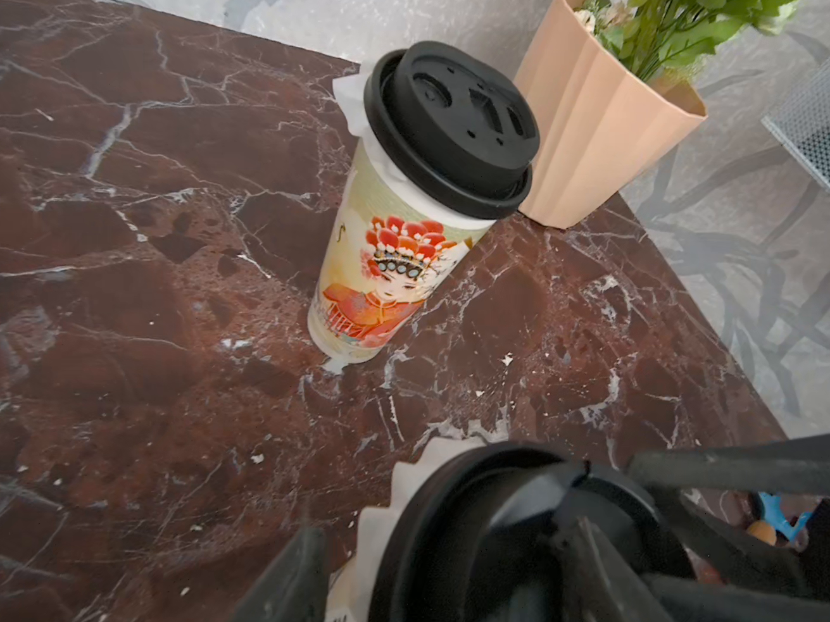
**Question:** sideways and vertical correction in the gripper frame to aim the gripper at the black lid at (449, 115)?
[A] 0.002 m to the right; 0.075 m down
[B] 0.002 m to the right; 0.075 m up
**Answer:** B

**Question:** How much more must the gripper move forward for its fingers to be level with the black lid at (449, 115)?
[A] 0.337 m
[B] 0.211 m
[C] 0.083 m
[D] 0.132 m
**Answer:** D

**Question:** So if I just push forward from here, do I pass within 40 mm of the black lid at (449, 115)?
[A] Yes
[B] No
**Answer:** B

